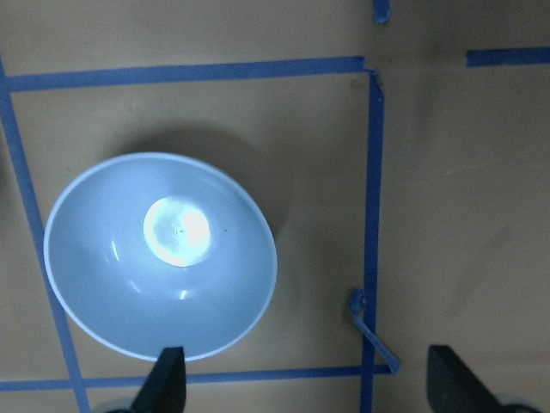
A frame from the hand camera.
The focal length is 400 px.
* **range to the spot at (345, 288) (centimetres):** 30.1
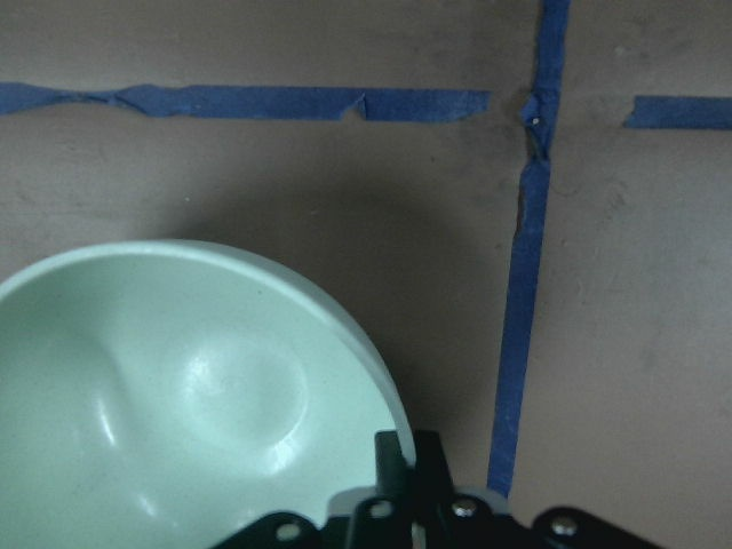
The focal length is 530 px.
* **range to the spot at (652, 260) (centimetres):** 18.3
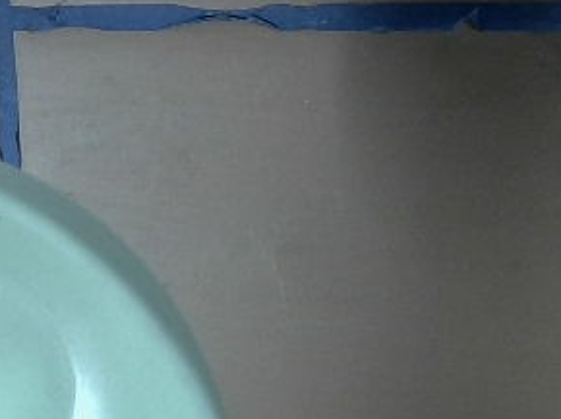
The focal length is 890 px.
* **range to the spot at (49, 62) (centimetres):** 34.5
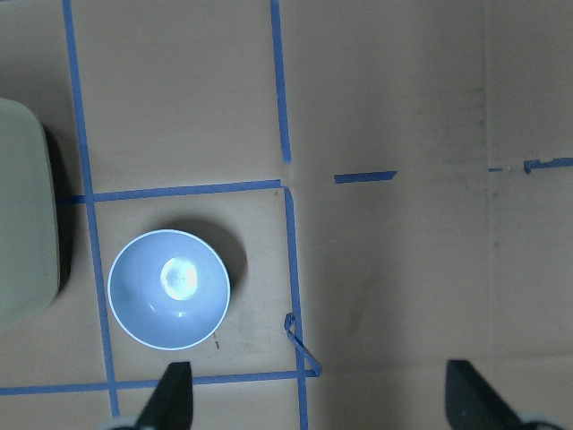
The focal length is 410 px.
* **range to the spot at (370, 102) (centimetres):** 48.3
